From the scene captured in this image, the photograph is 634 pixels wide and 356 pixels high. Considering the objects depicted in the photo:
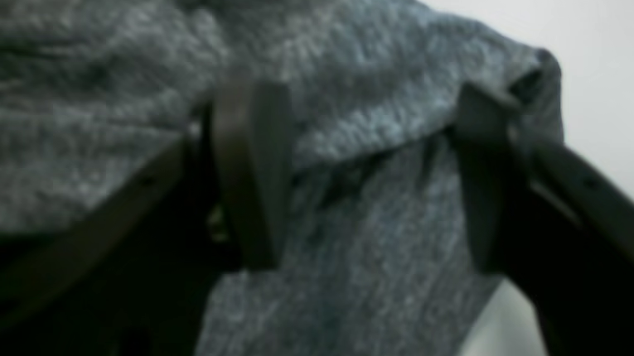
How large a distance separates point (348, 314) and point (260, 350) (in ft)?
0.082

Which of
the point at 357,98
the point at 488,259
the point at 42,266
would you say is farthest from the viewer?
the point at 357,98

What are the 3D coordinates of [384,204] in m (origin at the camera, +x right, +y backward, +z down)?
(0.020, -0.129, 0.008)

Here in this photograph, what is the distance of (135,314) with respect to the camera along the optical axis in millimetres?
75

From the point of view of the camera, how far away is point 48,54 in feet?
0.411

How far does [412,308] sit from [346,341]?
20 mm

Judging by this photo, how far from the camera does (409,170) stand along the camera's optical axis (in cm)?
12.9

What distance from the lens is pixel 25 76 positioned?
0.419ft

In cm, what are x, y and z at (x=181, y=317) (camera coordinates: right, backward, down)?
(-2.4, -8.6, 2.5)

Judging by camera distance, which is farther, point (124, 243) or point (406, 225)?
point (406, 225)

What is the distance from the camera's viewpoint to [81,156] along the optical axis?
123 millimetres

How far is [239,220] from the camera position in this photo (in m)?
0.089

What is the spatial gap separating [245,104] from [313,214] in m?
0.051

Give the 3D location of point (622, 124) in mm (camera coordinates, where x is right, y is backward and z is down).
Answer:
(114, -155, -20)

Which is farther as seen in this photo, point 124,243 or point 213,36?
point 213,36

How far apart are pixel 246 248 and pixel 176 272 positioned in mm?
14

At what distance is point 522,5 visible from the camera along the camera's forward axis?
0.500ft

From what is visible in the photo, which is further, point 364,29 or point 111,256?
point 364,29

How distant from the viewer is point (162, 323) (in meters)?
0.081

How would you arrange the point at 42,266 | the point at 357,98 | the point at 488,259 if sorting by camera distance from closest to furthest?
the point at 42,266 → the point at 488,259 → the point at 357,98

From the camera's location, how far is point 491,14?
0.152 m

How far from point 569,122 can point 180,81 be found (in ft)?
0.431

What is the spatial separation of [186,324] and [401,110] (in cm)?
7.5
